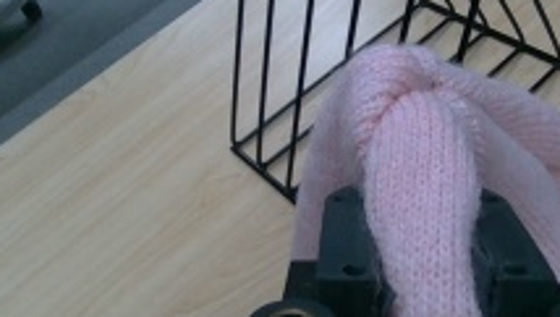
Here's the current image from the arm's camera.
Measured from the camera, point (257, 153) is 37.3 cm away.
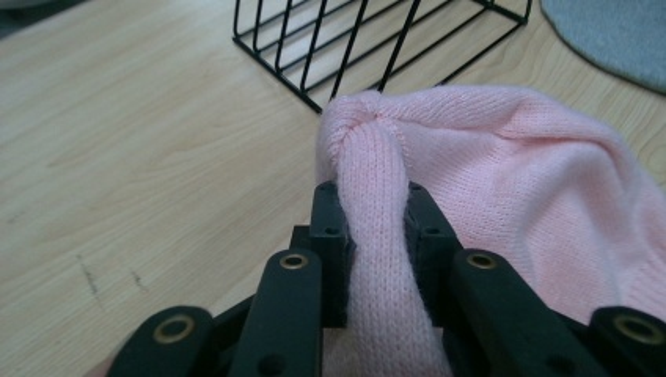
Measured from the camera, point (170, 153) is 23.3 cm away.
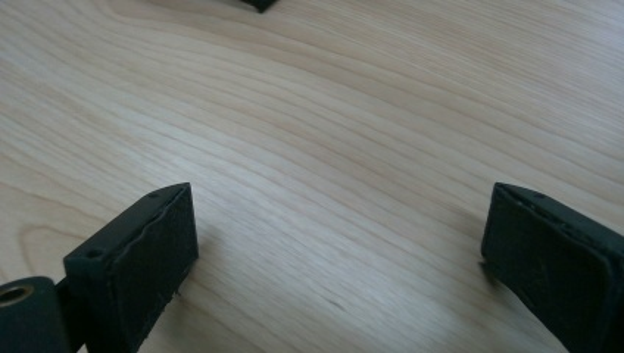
Measured from the camera, point (274, 306) is 9.0 cm away.
